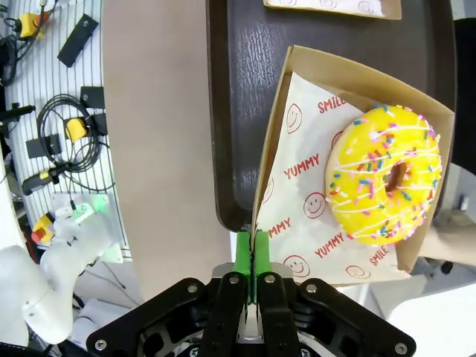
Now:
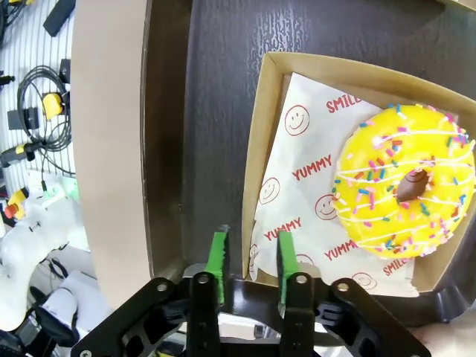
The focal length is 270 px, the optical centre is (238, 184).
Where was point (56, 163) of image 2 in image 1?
[81, 183]
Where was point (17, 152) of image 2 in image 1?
[41, 177]
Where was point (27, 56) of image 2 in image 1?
[43, 87]
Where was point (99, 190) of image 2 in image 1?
[139, 194]
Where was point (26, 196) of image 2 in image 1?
[52, 220]
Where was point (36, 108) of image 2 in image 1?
[56, 134]
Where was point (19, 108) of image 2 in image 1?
[40, 137]
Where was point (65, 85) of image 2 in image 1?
[87, 109]
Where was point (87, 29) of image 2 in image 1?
[117, 56]
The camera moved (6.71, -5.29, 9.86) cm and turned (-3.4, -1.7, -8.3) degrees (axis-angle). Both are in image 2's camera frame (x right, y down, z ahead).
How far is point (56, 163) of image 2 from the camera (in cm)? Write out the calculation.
In image 1: (81, 183)
Lens distortion: too large to triangulate
Estimated depth ≈ 63.0 cm
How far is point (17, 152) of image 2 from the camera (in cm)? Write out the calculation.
In image 1: (41, 177)
Lens distortion: too large to triangulate
Estimated depth ≈ 58.7 cm
